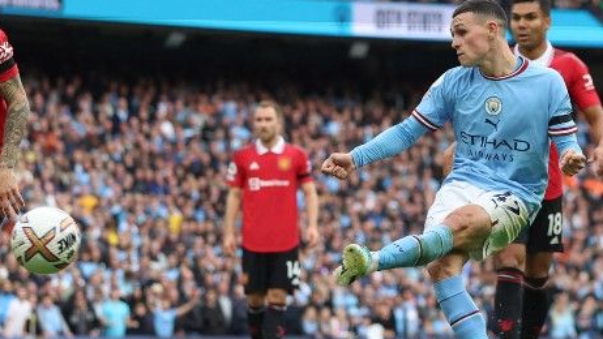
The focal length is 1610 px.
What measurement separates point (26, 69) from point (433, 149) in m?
8.56

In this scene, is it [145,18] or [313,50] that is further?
[313,50]

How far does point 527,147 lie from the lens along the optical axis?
9917 mm

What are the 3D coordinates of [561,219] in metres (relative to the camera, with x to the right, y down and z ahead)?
(2.10, 0.40, 12.97)

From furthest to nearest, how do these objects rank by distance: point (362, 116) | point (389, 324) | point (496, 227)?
point (362, 116) > point (389, 324) > point (496, 227)

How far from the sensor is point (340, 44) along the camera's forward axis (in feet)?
118

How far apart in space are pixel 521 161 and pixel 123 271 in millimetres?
16181

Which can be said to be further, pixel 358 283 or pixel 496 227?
pixel 358 283

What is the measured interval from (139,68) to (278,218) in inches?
658

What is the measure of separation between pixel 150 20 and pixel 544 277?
1871 cm

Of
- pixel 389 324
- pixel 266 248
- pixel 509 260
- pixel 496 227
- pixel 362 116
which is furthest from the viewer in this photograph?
pixel 362 116

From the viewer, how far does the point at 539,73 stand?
10.0m

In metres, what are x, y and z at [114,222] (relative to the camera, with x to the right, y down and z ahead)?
(-3.21, 0.91, 27.62)

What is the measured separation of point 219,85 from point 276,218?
1671 centimetres

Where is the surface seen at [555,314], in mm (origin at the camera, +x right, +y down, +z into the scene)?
(4340, 2488, 27534)

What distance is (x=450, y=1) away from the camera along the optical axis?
34.0 m

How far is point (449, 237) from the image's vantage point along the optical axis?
9388mm

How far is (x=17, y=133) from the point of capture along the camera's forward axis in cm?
1023

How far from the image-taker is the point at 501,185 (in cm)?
984

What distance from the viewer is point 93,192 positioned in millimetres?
28075

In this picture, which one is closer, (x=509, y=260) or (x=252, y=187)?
(x=509, y=260)

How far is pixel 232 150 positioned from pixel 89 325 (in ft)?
26.1

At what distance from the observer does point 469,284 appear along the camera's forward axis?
28.9m
